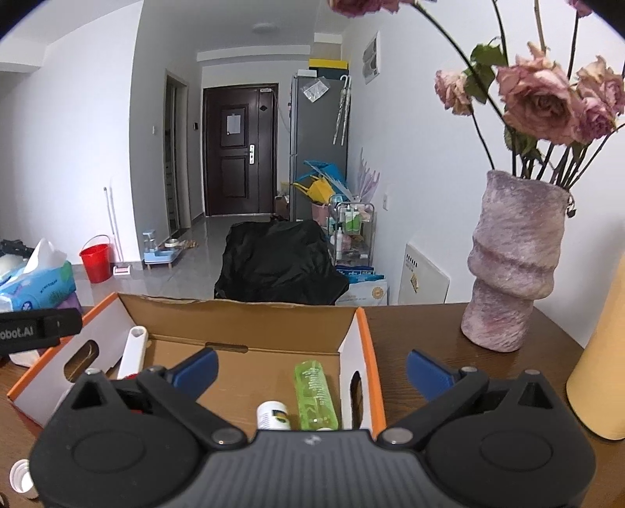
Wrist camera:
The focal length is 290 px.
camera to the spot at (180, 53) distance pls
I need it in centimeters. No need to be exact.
approx. 260cm
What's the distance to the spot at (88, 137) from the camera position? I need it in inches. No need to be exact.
approx. 72in
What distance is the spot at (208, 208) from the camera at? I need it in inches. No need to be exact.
approx. 175in
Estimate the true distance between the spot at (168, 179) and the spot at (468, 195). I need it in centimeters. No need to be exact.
approx. 341cm
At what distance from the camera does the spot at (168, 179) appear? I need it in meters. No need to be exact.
approx. 3.13m
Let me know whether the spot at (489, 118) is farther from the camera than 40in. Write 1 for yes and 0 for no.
0
